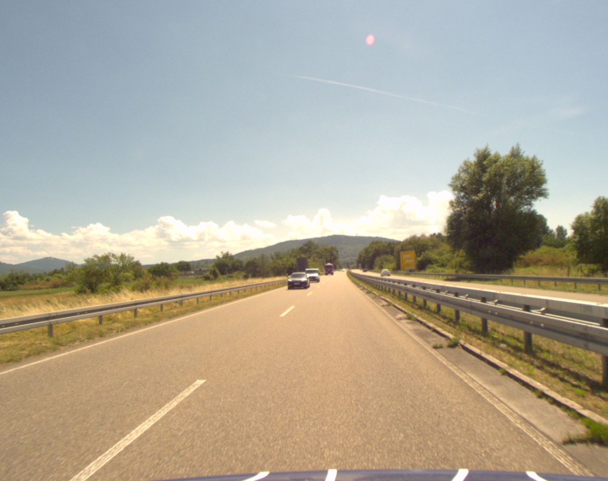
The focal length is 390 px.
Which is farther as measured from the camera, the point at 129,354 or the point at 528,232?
the point at 528,232

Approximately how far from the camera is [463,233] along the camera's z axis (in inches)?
1680

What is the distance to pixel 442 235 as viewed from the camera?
4781 centimetres

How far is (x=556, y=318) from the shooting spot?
17.1ft

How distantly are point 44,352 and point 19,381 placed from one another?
7.37 ft

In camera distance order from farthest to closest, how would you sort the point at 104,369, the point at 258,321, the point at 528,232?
the point at 528,232, the point at 258,321, the point at 104,369

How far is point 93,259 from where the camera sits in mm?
50625

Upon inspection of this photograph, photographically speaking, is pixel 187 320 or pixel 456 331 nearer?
pixel 456 331

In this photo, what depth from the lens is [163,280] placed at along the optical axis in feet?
154

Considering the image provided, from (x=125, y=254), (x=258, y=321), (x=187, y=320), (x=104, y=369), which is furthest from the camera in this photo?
(x=125, y=254)

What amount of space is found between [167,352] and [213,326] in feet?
12.6

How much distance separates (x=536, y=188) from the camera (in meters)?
44.2

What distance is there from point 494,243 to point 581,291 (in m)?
20.4

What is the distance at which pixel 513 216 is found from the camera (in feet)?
127

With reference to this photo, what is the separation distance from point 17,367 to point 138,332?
4.36 m

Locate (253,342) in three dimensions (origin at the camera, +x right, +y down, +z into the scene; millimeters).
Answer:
(-1187, 2496, 9375)

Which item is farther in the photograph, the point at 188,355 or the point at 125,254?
the point at 125,254

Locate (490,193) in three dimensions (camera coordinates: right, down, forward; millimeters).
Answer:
(21428, -5294, 43196)

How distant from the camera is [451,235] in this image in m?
47.0

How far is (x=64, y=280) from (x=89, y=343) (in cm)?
4746

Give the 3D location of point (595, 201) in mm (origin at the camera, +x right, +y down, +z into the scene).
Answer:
(38105, -4987, 48254)

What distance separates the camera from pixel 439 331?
9.28 metres

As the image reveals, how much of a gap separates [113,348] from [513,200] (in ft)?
128
